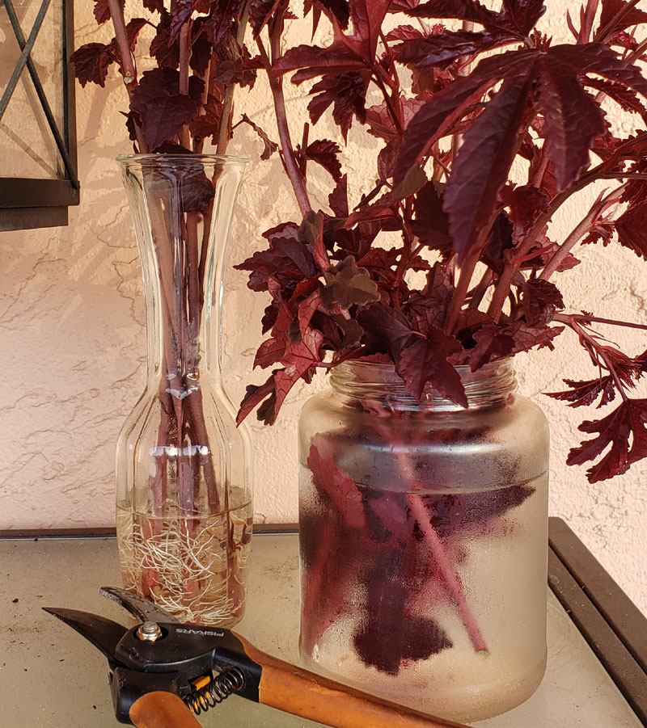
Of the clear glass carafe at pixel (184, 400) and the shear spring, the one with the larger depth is the clear glass carafe.
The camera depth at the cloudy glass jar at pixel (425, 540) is 21.1 inches.
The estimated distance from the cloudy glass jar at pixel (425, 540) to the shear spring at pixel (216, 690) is 4.6 inches.
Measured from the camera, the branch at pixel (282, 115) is 21.2 inches away.
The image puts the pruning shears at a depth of 21.4 inches.
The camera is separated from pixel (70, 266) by 30.6 inches.
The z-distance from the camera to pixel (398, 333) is 20.0 inches.
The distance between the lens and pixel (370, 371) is 21.2 inches.
